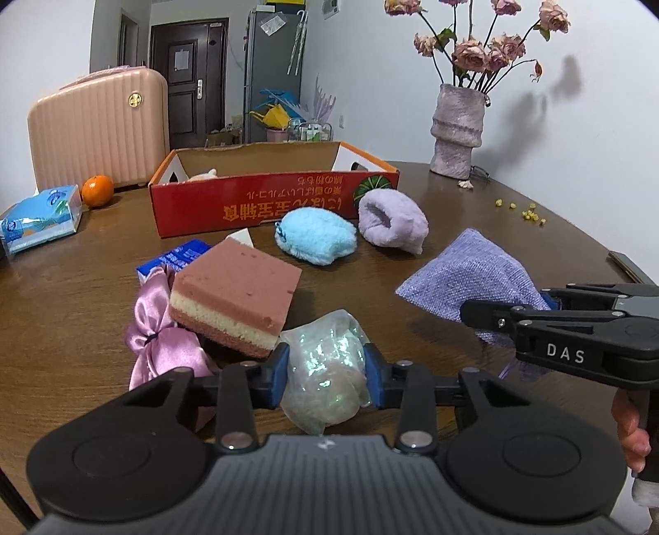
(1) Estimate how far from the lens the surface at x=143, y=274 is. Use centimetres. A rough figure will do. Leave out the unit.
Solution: 24
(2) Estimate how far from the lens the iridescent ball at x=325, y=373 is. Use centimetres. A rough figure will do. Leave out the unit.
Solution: 13
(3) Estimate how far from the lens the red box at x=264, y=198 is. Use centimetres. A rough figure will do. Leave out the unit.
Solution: 36
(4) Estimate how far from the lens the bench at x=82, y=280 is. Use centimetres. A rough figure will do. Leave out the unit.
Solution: 26
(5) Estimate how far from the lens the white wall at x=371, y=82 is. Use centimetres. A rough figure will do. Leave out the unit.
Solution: 142
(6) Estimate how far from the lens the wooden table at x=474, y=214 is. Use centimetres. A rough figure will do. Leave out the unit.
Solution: 50
